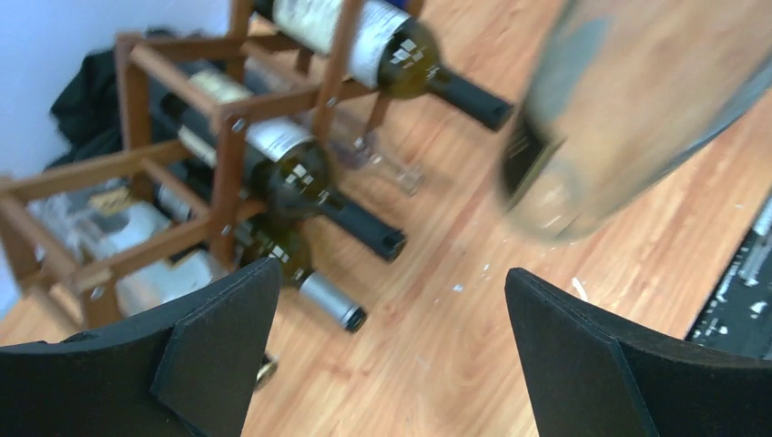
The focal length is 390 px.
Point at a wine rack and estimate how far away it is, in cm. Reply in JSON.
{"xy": [146, 55], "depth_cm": 29.5}
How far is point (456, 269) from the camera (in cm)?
46.4
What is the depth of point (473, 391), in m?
0.430
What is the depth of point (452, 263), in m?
0.466
